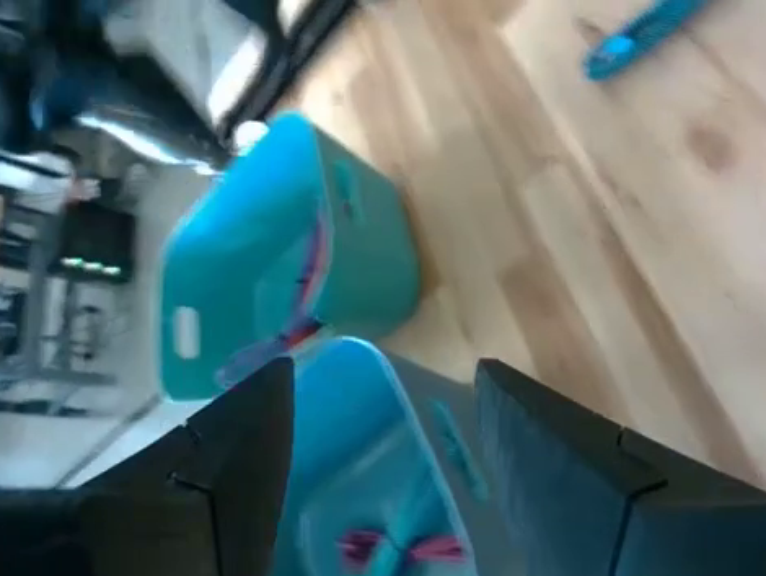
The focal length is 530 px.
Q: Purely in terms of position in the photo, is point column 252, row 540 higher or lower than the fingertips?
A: In the photo, point column 252, row 540 appears lower than the fingertips.
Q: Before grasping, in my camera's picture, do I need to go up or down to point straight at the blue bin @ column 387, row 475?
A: Shift down.
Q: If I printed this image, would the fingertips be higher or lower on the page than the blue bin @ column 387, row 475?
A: In the image, the fingertips appear higher than the blue bin @ column 387, row 475.
